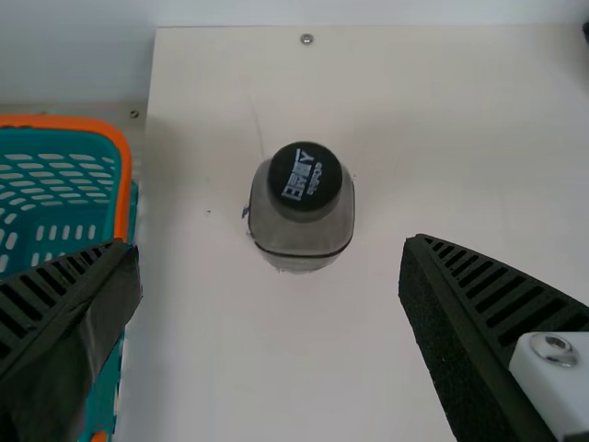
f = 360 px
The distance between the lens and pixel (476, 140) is 14 in.
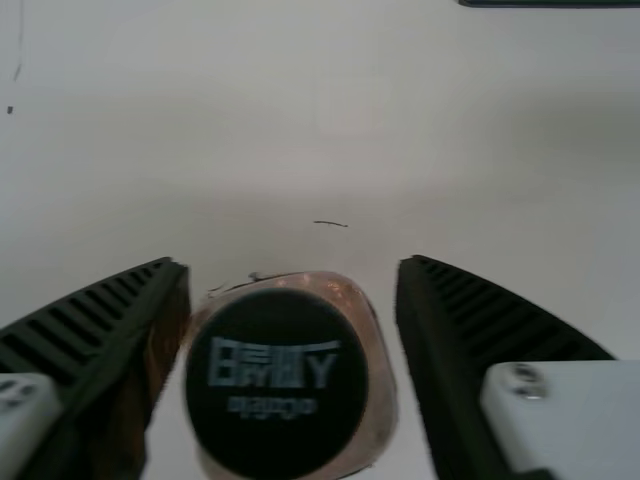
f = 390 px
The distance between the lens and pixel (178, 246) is 10 in.
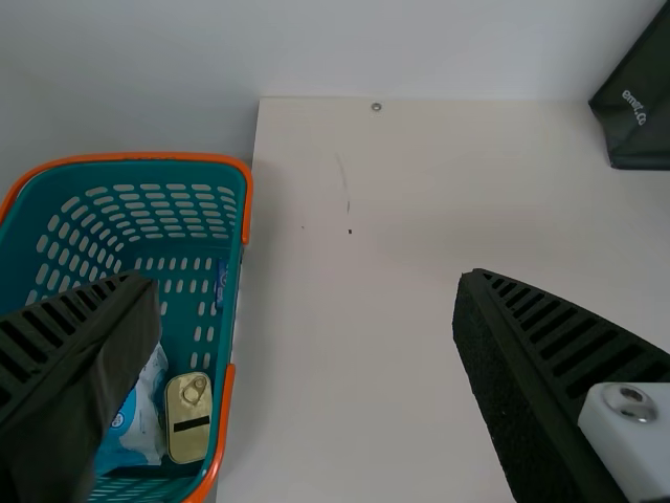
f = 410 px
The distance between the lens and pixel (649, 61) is 19 in.
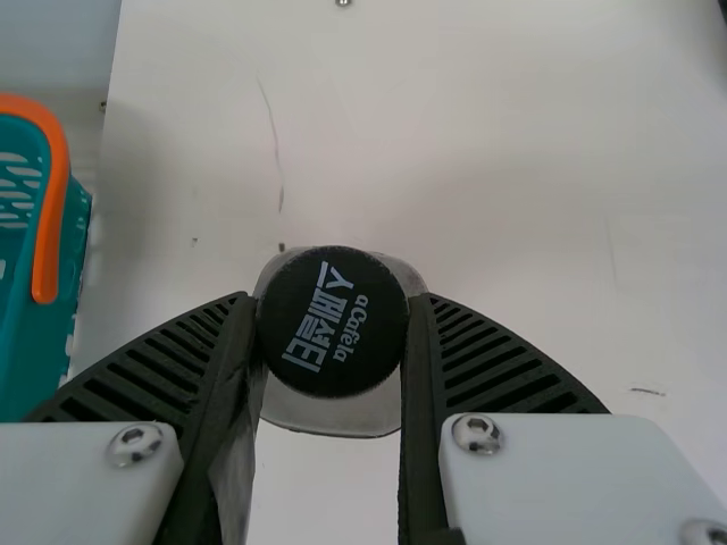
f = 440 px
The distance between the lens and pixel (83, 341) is 11 in.
